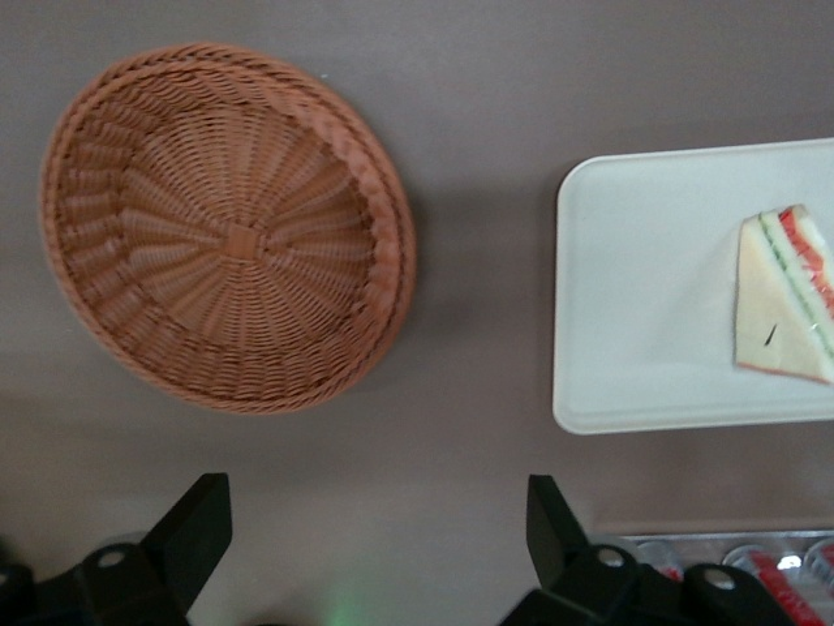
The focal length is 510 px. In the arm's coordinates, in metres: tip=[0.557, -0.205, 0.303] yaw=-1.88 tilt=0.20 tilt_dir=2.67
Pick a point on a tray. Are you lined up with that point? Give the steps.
Tray: pixel (647, 231)
Where the gripper would land: (412, 274)
Error right in the image ≈ 0.202 m
Error up in the image ≈ 0.022 m
Image right, in the arm's axes = (cos(yaw), sin(yaw)) = (cos(-1.88), sin(-1.88)) = (-0.304, -0.953)
Image up, in the arm's axes = (-sin(yaw), cos(yaw)) = (0.953, -0.304)
Move = error right × image right + error up × image up = 0.202 × (-0.304, -0.953) + 0.022 × (0.953, -0.304) = (-0.040, -0.199) m
New position = tip + move = (0.557, -0.205) + (-0.040, -0.199) = (0.517, -0.404) m
Length of the move = √((-0.040)² + (-0.199)²) = 0.203 m
Lined up (within 0.02 m)? 0.203 ≥ 0.02, so no
